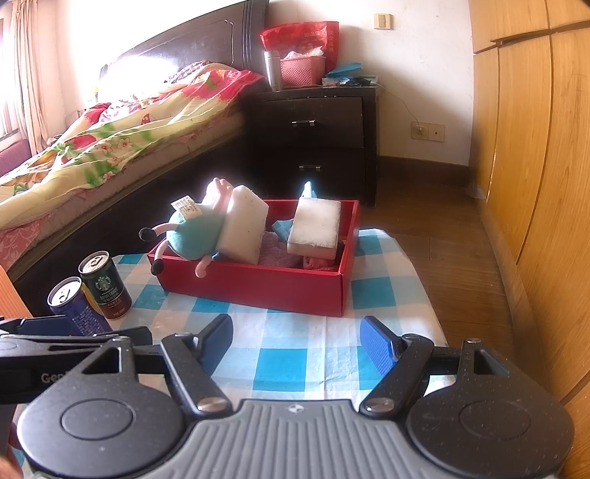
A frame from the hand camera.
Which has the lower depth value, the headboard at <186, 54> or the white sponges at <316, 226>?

The white sponges is closer to the camera.

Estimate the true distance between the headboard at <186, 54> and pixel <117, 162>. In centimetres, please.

~114.7 cm

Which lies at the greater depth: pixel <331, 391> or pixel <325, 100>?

Pixel <325, 100> is further.

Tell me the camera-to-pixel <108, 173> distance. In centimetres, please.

Looks like 58.3 cm.

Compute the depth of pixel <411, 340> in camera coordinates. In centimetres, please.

About 8.8 cm.

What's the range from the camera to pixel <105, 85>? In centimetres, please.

166.4 cm, roughly.

